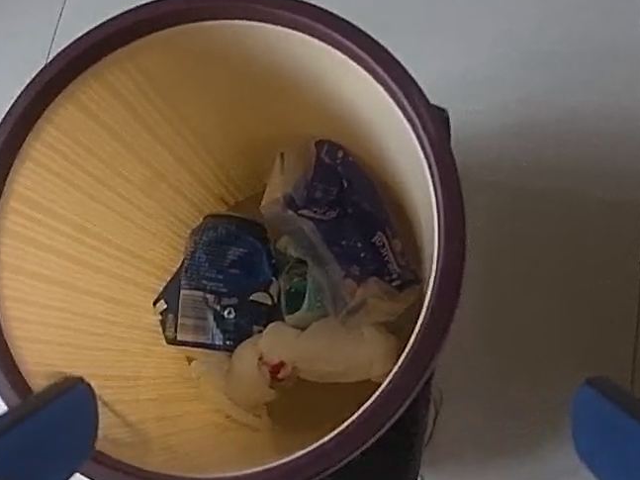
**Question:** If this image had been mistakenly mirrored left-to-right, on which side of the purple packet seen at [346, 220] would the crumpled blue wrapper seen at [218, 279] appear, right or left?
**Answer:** Right.

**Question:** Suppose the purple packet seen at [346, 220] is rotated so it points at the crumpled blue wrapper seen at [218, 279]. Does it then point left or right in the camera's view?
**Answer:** Left.

